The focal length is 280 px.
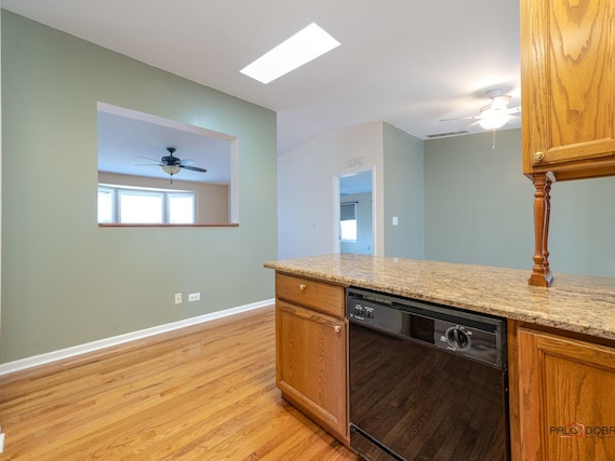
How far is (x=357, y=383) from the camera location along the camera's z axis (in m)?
1.27

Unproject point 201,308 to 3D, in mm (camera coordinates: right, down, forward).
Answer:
(-1197, 880, 3164)

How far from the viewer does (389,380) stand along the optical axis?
3.79 feet

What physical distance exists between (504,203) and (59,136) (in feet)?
18.6

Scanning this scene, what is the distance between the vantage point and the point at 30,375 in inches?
81.3

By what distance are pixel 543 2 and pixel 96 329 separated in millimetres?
3517

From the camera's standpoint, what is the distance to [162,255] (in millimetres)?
2897

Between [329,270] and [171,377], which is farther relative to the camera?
[171,377]

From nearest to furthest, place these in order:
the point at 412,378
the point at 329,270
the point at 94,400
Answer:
the point at 412,378 < the point at 329,270 < the point at 94,400

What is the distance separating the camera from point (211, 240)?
10.7ft

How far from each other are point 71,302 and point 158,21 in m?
2.41

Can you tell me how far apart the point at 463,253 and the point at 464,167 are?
1482 millimetres

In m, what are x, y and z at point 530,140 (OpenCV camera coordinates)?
(0.82, -0.33, 1.03)

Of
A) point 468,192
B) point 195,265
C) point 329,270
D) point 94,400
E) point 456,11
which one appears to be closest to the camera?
point 329,270

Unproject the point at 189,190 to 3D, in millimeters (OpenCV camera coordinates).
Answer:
(-3381, -1145, 8038)

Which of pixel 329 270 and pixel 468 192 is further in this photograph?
pixel 468 192

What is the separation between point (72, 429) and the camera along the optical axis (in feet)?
4.99

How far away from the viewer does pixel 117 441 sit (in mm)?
1438

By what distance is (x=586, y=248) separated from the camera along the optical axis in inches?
154

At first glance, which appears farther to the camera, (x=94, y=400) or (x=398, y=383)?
(x=94, y=400)

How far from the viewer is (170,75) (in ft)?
9.58

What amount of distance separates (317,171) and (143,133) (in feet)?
9.30

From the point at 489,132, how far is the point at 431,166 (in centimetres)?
100
